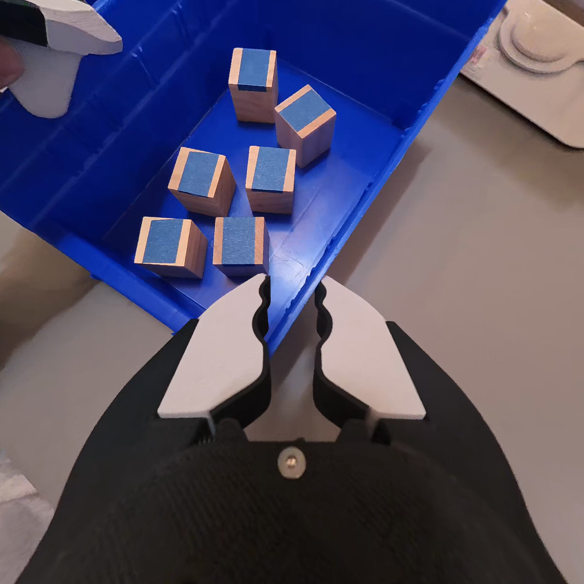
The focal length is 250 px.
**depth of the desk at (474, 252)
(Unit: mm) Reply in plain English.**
Looking through the camera, the desk at (474, 252) is about 228 mm away.

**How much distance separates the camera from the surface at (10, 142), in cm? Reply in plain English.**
From the viewpoint of this photo, the surface at (10, 142) is 14.9 cm away.

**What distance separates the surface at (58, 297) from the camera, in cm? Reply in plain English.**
The distance from the camera to the surface at (58, 297) is 22.4 cm.

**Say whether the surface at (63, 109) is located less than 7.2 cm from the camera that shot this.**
Nope.

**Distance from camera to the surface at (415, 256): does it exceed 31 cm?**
Nope.

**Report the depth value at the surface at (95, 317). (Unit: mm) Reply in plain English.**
The surface at (95, 317) is at a depth of 221 mm.

